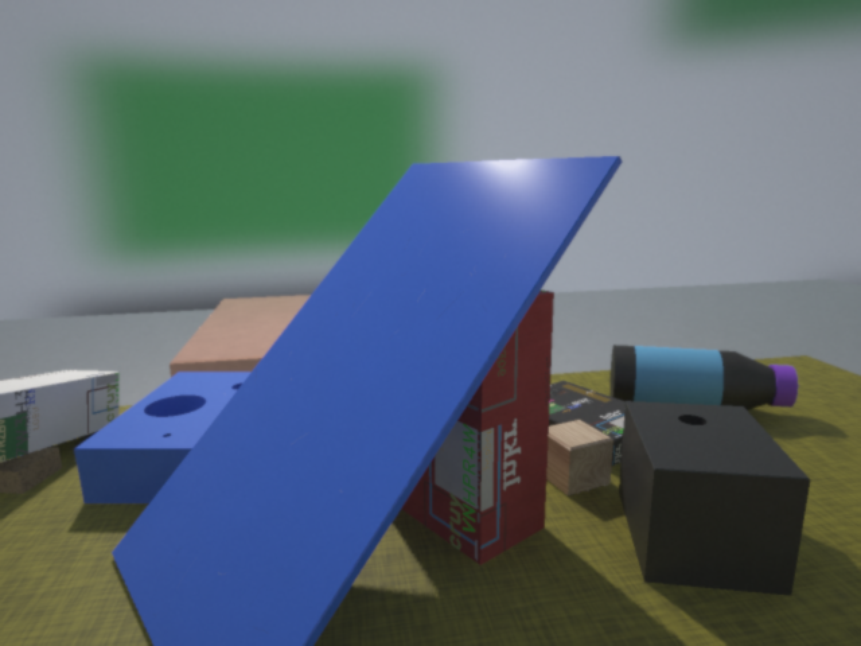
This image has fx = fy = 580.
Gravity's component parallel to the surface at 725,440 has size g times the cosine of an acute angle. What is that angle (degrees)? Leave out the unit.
90
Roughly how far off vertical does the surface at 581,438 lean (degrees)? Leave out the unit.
88
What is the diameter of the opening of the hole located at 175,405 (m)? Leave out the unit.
0.037
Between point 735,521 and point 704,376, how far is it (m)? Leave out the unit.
0.187
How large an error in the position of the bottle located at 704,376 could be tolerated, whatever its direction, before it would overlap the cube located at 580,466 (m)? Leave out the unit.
0.085
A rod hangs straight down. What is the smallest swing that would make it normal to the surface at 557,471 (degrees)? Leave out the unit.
90
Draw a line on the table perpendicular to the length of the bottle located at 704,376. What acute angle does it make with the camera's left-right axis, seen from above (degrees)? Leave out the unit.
76
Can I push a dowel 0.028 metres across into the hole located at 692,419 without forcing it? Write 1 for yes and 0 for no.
0
